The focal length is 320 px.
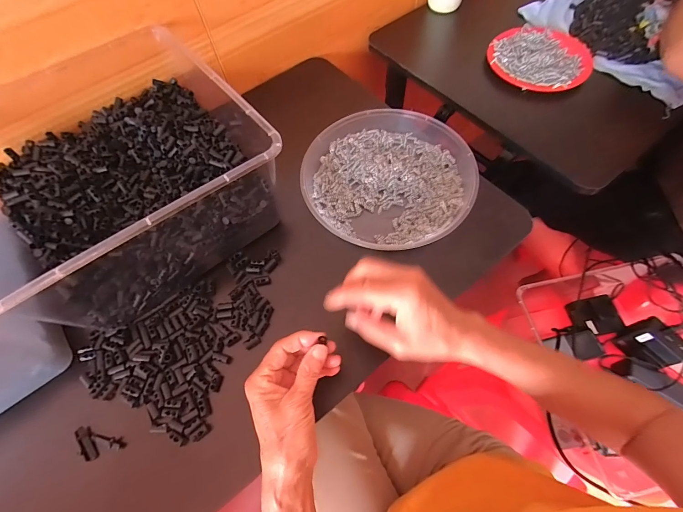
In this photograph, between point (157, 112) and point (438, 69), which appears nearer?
point (157, 112)

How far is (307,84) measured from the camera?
1.981 ft

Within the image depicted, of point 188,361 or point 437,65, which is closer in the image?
point 188,361

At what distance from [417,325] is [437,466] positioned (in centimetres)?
31.2

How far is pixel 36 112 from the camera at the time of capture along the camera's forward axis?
0.421m

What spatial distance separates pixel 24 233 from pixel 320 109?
18.98 inches

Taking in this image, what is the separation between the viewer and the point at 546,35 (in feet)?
1.923

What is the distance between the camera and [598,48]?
573mm

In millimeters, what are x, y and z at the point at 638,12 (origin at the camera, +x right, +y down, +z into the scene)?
(557, -456, 606)

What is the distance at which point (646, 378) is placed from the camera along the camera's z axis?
0.553m

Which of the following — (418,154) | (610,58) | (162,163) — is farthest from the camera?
(610,58)

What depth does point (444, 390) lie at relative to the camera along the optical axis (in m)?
0.882

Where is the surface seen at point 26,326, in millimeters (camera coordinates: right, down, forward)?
(-317, 71, 325)

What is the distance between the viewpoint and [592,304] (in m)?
0.625

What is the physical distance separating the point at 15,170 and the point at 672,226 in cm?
104.2

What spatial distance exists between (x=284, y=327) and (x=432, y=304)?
202 millimetres

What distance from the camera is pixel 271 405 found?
272 mm

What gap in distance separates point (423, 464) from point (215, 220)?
1.431 ft

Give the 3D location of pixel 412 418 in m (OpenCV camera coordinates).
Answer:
(0.107, 0.245, 0.487)

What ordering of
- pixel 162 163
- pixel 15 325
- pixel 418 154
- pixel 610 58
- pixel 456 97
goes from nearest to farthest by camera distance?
pixel 15 325
pixel 162 163
pixel 418 154
pixel 610 58
pixel 456 97

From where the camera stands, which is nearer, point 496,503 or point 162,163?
point 496,503

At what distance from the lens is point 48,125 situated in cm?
43.5

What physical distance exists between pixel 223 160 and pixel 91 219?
0.583ft
